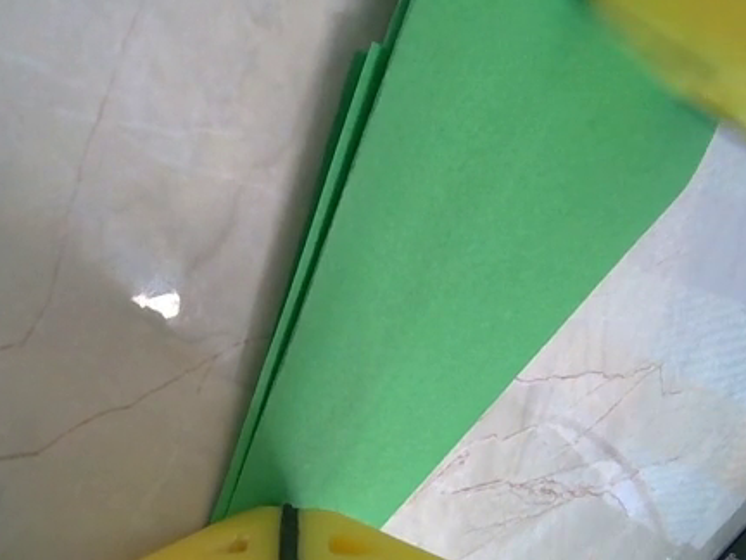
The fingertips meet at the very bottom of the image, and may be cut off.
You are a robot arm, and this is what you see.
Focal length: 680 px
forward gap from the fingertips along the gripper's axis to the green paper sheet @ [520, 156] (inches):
1
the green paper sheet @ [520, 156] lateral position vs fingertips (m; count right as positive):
+0.03
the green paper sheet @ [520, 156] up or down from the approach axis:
up
